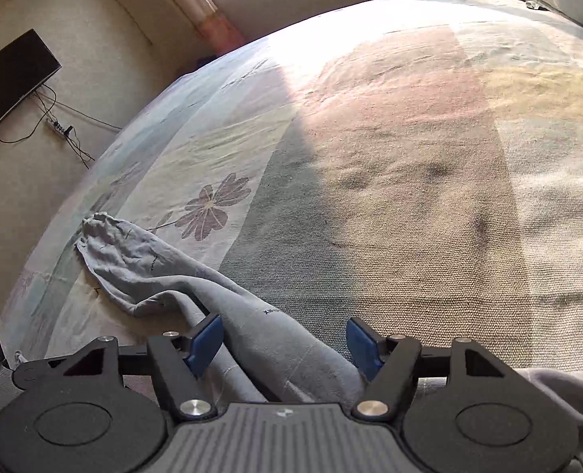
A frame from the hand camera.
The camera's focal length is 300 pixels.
What's the distance to the spot at pixel (183, 180) from the camera position?
A. 22.9 cm B. 43.2 cm
B
What distance separates the power strip at pixel (56, 125) from the camera?
A. 412.0 cm B. 239.8 cm C. 139.6 cm
C
Where along the depth axis is the spot at pixel (101, 157), counting from the camera?
A. 281.0 cm B. 68.8 cm C. 110.0 cm D. 175.8 cm
C
Camera-to-spot at pixel (273, 296) range?
A. 37.2 cm B. 12.0 cm C. 21.1 cm
C
What's the distance to the spot at pixel (188, 188) from the camera position?
A. 40.8 cm B. 21.8 cm
A
Check: the spot at pixel (223, 50) nearer than 500 cm to camera?
A. No B. Yes
B
